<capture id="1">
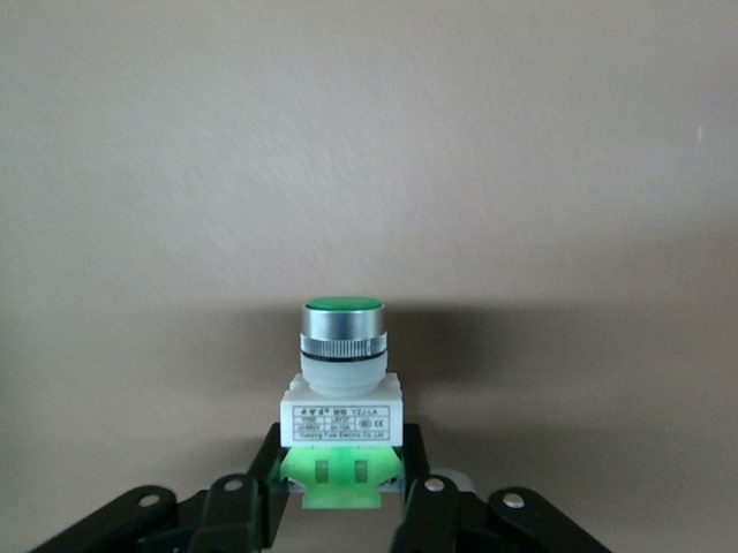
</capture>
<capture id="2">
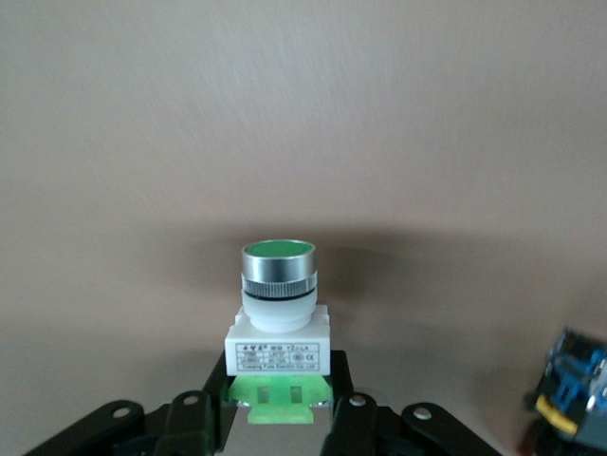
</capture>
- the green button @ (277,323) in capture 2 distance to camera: 127 mm
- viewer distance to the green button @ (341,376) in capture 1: 130 mm
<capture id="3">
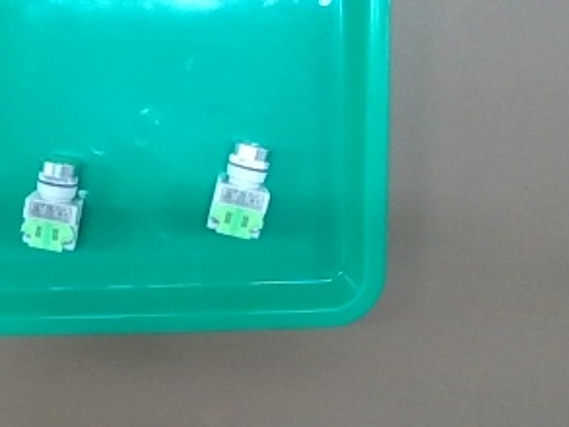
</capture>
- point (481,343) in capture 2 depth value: 176 mm
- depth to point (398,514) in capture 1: 175 mm
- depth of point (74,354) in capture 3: 552 mm
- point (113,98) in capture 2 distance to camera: 156 mm
